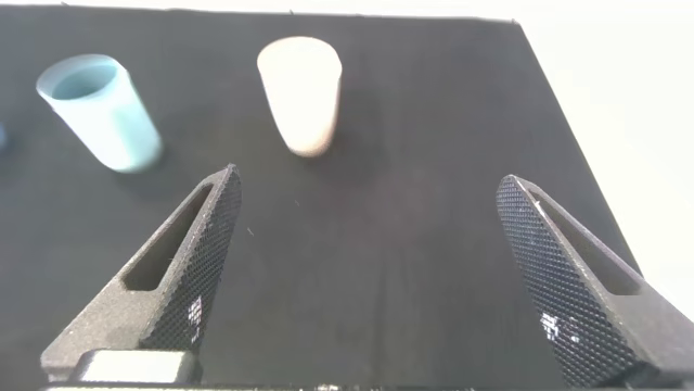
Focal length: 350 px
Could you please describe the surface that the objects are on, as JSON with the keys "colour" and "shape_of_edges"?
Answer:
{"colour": "dark grey", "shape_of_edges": "straight"}
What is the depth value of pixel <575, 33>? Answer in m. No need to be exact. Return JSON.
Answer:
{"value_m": 0.59}
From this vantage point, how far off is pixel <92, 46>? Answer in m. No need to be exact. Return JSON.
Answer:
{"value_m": 0.56}
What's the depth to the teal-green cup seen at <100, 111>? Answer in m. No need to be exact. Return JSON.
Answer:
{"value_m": 0.33}
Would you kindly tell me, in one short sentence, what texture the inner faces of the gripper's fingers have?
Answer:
The inner faces of the fingers have a fine, bumpy, grid-like texture.
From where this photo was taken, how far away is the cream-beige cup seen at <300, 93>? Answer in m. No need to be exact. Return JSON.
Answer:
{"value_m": 0.34}
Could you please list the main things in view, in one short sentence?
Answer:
A pale blue-green cup, a whitish cup and two gripper fingers are in view over a dark surface.
